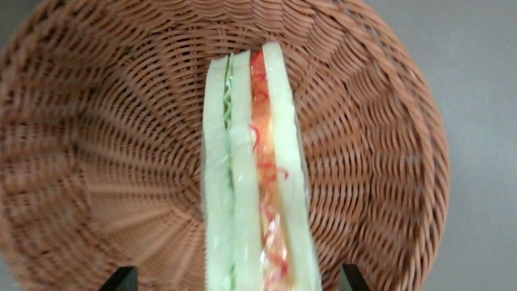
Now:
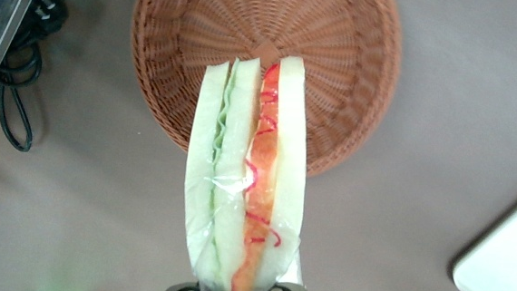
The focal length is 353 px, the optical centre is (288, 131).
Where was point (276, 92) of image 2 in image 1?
moved
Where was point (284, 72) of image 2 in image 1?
moved
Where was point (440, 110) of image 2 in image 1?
[487, 257]
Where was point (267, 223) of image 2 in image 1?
moved
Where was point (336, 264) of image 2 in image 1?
out of view
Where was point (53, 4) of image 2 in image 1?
out of view
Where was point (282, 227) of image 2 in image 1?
moved
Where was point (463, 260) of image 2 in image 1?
out of view
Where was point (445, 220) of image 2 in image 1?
out of view
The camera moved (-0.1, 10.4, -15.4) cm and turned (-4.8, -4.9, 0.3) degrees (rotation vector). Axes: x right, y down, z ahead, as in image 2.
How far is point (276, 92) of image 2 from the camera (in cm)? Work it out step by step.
Match in image 1: it moved, so can't triangulate
Depth ≈ 16.3 cm
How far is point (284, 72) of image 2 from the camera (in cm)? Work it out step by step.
Match in image 1: it moved, so can't triangulate
Depth ≈ 17.1 cm
